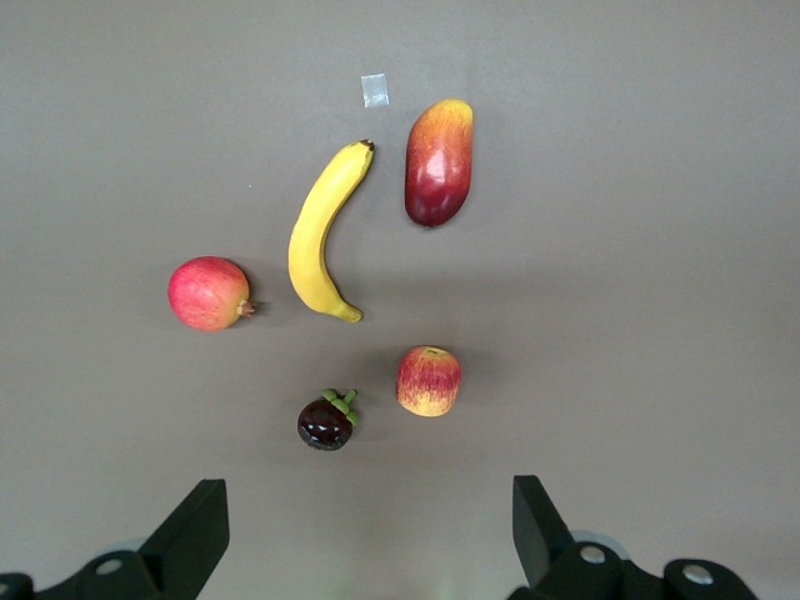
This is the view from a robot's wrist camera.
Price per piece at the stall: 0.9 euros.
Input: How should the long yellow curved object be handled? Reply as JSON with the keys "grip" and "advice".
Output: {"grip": "gentle", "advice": "Hold it across the middle and avoid squeezing hard, so it doesn't bruise."}
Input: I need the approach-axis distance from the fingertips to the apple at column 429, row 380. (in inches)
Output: 13.0 inches
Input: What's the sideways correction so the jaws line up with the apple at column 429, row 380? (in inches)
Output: 1.4 inches to the right
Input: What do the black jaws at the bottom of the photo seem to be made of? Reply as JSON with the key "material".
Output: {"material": "plastic"}
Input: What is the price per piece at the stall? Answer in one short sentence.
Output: The price is 0.9 euros per piece.
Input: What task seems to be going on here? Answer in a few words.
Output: Getting ready to pick up fruit.
